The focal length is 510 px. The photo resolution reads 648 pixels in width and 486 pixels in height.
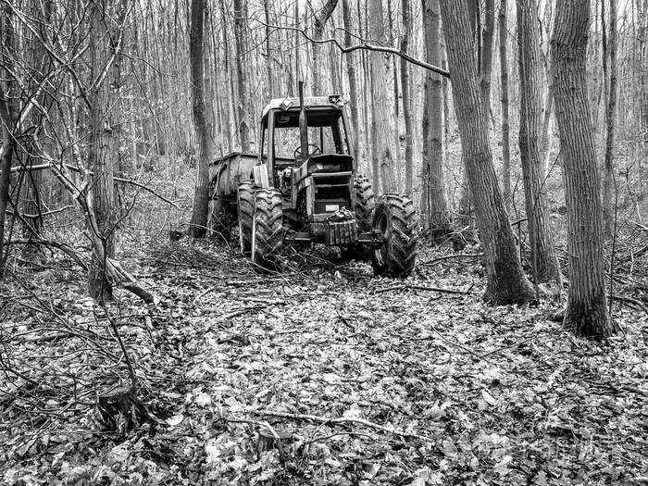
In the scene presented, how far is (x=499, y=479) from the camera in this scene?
2863mm

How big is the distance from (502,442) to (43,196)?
7789 mm

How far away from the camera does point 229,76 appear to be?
26.8 metres

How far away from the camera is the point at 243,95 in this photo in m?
13.2

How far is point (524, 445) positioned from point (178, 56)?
23.1 meters

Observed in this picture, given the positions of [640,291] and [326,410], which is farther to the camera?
[640,291]

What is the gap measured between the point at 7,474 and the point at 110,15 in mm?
4503

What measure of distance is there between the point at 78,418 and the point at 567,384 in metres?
3.51

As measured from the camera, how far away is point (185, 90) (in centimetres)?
2384

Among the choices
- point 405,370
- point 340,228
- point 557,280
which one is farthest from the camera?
point 340,228

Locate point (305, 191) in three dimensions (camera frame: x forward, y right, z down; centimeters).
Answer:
(781, -28, -79)

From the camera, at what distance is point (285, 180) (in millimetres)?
8875

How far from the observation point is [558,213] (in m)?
17.1

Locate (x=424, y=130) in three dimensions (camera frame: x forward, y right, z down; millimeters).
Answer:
(12719, 2497, -2808)

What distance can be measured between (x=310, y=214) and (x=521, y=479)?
514 centimetres

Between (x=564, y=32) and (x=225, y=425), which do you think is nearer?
(x=225, y=425)

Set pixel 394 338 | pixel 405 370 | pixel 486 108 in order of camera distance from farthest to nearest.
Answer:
pixel 486 108 > pixel 394 338 > pixel 405 370

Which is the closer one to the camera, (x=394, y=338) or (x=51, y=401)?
(x=51, y=401)

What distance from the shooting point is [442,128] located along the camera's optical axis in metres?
10.1

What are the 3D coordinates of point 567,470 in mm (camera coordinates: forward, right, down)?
(2920, 1387, 1300)

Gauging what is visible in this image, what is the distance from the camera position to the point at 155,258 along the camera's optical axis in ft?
24.6

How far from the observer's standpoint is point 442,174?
33.7 ft

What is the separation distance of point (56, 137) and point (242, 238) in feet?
15.6
